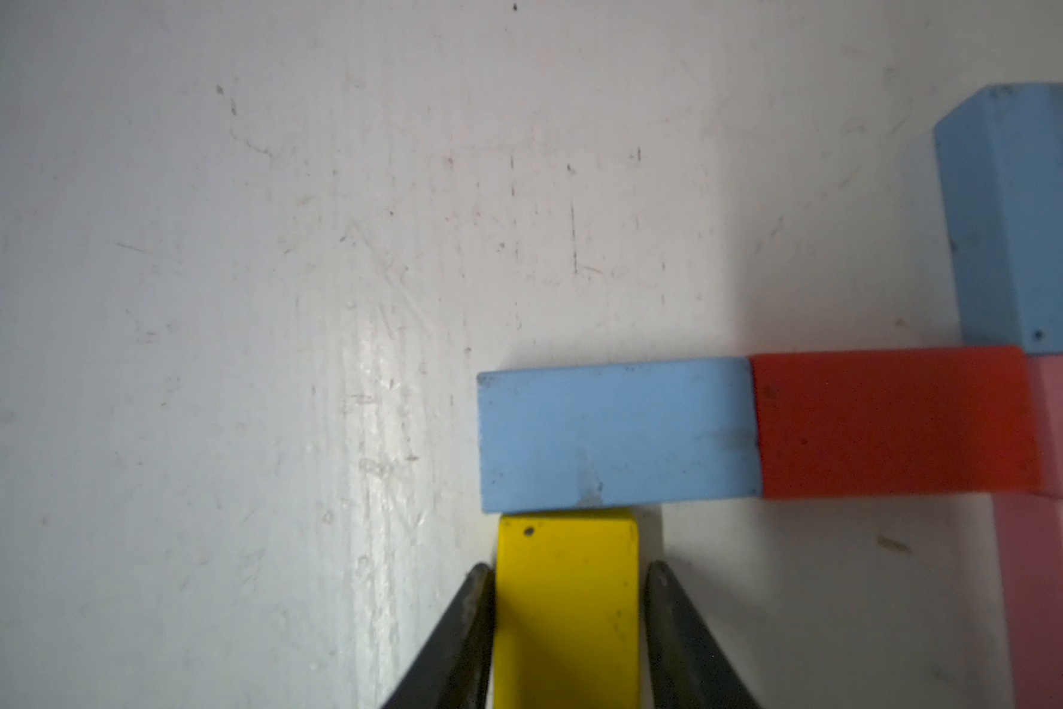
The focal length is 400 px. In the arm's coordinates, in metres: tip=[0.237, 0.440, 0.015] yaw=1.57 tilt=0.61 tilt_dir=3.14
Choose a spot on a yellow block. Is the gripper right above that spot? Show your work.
Yellow block: pixel (568, 611)
Going straight down, the gripper lands at: (573, 585)
Gap right in the picture: about -0.001 m
Gap up in the picture: about -0.001 m
Picture right, in the arm's axes = (cos(yaw), sin(yaw)) = (cos(1.57), sin(1.57)) = (0.001, 1.000)
Picture up, in the arm's axes = (-sin(yaw), cos(yaw)) = (-1.000, 0.001)
Move = gap right * picture right + gap up * picture up = -0.001 * (0.001, 1.000) + (-0.001) * (-1.000, 0.001) = (0.001, -0.001) m
Goal = tip + move = (0.237, 0.440) + (0.001, -0.001) = (0.238, 0.439) m
Distance to move = sqrt(0.001^2 + (-0.001)^2) = 0.001 m
Lined up (within 0.02 m)? 0.001 < 0.02, so yes
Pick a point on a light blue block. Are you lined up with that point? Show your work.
Light blue block: pixel (616, 435)
Going straight down, the gripper lands at: (573, 585)
Gap right in the picture: about 0.009 m
Gap up in the picture: about 0.033 m
Picture right, in the arm's axes = (cos(yaw), sin(yaw)) = (cos(1.57), sin(1.57)) = (0.001, 1.000)
Picture up, in the arm's axes = (-sin(yaw), cos(yaw)) = (-1.000, 0.001)
Move = gap right * picture right + gap up * picture up = 0.009 * (0.001, 1.000) + 0.033 * (-1.000, 0.001) = (-0.033, 0.009) m
Goal = tip + move = (0.237, 0.440) + (-0.033, 0.009) = (0.204, 0.449) m
Distance to move = sqrt((-0.033)^2 + 0.009^2) = 0.034 m
Lined up (within 0.02 m)? 0.034 >= 0.02, so no
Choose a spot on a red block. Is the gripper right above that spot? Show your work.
Red block: pixel (895, 423)
Going straight down, the gripper lands at: (573, 585)
Gap right in the picture: about 0.071 m
Gap up in the picture: about 0.036 m
Picture right, in the arm's axes = (cos(yaw), sin(yaw)) = (cos(1.57), sin(1.57)) = (0.001, 1.000)
Picture up, in the arm's axes = (-sin(yaw), cos(yaw)) = (-1.000, 0.001)
Move = gap right * picture right + gap up * picture up = 0.071 * (0.001, 1.000) + 0.036 * (-1.000, 0.001) = (-0.036, 0.071) m
Goal = tip + move = (0.237, 0.440) + (-0.036, 0.071) = (0.201, 0.511) m
Distance to move = sqrt((-0.036)^2 + 0.071^2) = 0.080 m
Lined up (within 0.02 m)? 0.080 >= 0.02, so no
